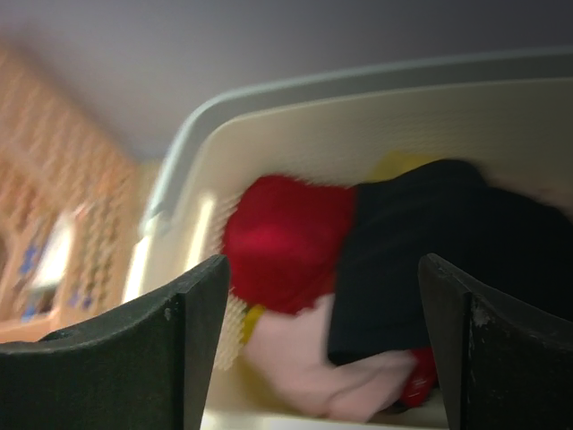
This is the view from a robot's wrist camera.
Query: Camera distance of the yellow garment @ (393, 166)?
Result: Roughly 380 mm from the viewpoint.
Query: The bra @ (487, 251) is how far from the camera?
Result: Roughly 260 mm.
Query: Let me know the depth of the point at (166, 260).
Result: Estimated at 306 mm.
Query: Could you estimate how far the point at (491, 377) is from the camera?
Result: 80 mm from the camera.
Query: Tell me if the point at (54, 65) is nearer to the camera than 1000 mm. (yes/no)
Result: Yes.
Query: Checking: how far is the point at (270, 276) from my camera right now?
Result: That's 352 mm.
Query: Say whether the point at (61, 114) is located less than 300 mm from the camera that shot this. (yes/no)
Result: No.
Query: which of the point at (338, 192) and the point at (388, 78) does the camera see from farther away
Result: The point at (338, 192) is further away.
